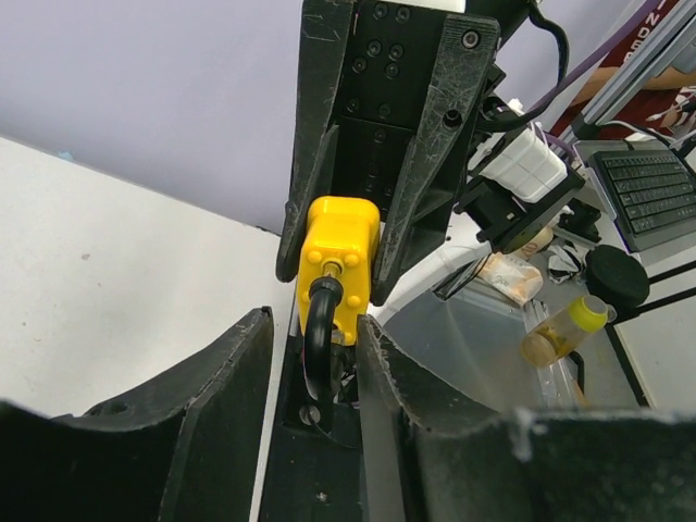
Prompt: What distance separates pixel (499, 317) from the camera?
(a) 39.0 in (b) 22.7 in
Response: (a) 39.0 in

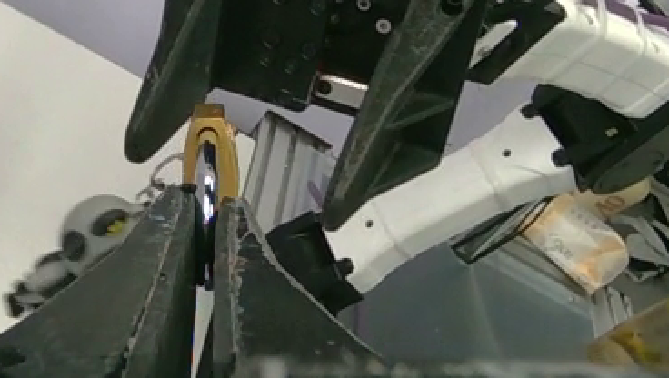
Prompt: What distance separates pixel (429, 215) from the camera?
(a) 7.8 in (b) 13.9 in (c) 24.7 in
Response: (c) 24.7 in

